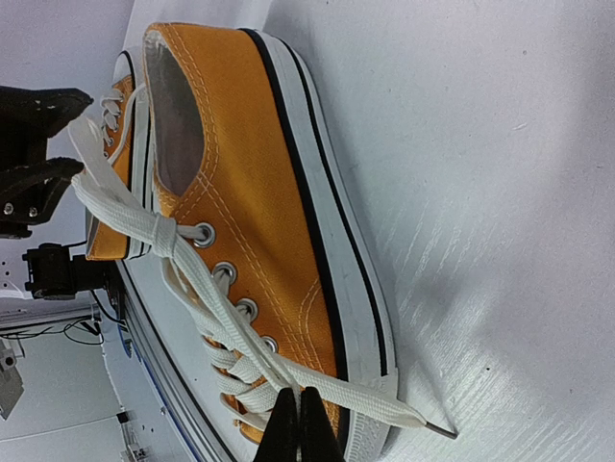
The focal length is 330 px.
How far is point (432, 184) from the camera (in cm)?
11.4
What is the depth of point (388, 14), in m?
0.117
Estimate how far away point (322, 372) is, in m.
0.118
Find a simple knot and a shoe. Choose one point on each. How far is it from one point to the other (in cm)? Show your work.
Simple knot: pixel (165, 226), depth ≈ 11.4 cm
Shoe: pixel (255, 236), depth ≈ 12.2 cm
Gap in the image plane ≈ 3.2 cm
Depth gap = 12.2 - 11.4 = 0.8 cm
Total distance = sqrt(gap in the image plane^2 + depth gap^2) = sqrt(3.2^2 + 0.8^2) = 3.3 cm
